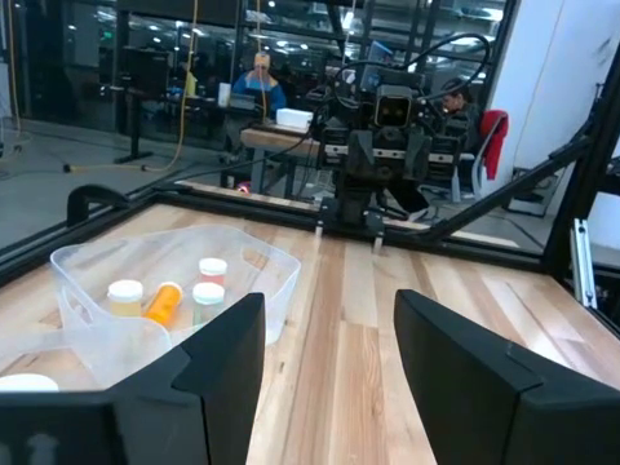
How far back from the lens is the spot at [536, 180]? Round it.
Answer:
About 71cm.
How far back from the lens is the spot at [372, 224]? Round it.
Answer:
About 77cm.
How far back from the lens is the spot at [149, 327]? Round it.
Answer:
About 28cm.
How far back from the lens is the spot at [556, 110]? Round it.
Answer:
About 487cm.
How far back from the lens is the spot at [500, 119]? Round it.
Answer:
About 345cm.
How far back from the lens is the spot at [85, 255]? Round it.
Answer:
About 52cm.
